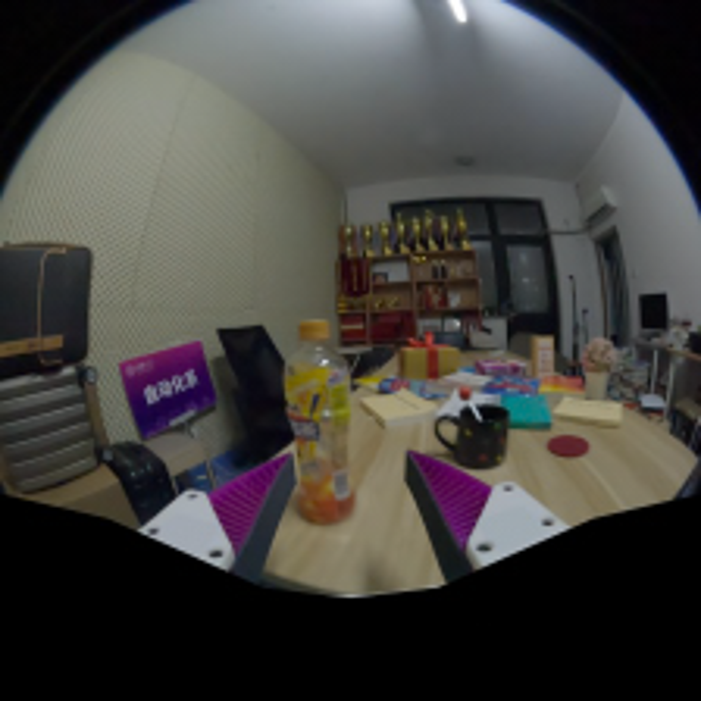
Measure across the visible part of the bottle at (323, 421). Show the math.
Real size: about 5.5 cm
Edge pixels: (293, 423), (349, 421)
Size in pixels = sqrt((349 - 293)^2 + (423 - 421)^2) = 56 px
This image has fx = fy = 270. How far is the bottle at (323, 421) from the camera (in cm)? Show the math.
Depth = focal length * real size / size in pixels = 270 * 5.5 / 56 = 26.5 cm
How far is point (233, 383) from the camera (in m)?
1.801
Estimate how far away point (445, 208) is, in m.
3.250
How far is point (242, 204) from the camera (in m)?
1.766
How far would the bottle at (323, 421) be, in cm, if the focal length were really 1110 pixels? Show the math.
Depth = focal length * real size / size in pixels = 1110 * 5.5 / 56 = 109.0 cm
